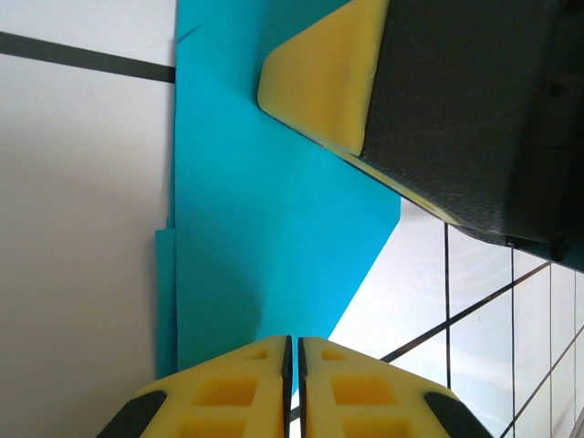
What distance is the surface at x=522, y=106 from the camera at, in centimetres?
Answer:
I'd say 7.0cm.
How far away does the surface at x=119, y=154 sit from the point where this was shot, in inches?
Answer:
Its depth is about 3.1in.
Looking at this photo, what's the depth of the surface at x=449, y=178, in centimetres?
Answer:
It's 7.4cm away.
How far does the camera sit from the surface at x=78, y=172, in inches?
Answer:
It's roughly 2.9in from the lens.
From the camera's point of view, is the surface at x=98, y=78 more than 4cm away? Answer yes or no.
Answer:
Yes.
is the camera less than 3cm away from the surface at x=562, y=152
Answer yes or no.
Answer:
No.
